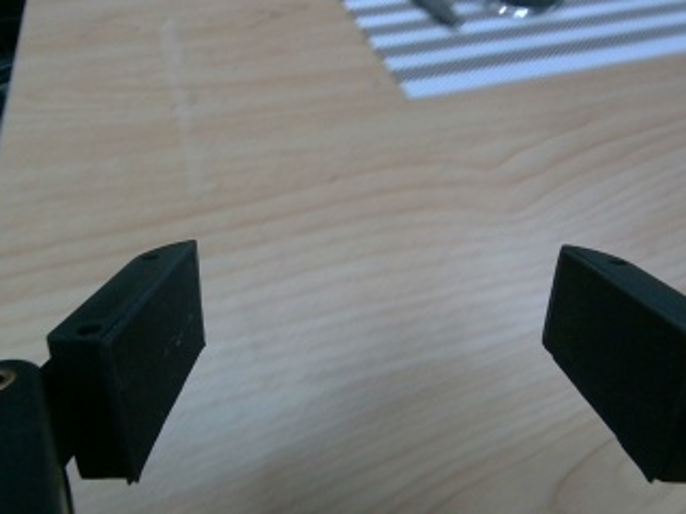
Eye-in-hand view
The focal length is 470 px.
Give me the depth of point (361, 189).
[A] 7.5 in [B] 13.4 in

A

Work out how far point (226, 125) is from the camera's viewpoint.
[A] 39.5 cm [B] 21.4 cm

B

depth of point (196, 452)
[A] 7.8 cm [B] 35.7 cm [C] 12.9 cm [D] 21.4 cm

C

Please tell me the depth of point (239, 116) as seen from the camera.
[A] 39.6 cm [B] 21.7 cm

B

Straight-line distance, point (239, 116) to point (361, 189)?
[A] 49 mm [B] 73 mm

B

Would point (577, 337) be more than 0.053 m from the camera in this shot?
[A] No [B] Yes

B

